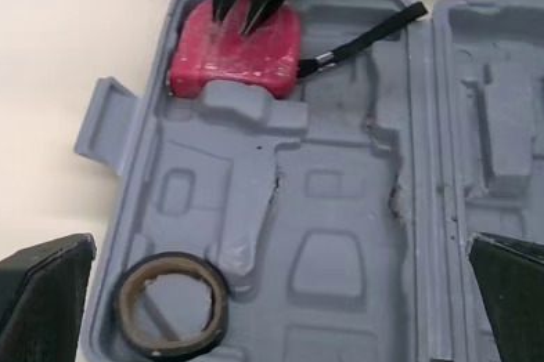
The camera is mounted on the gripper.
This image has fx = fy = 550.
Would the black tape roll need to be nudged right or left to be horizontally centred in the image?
Right.
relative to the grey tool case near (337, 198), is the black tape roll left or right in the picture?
Left.
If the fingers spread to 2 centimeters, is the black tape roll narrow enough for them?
No.
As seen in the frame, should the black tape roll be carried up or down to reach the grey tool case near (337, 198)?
Up.
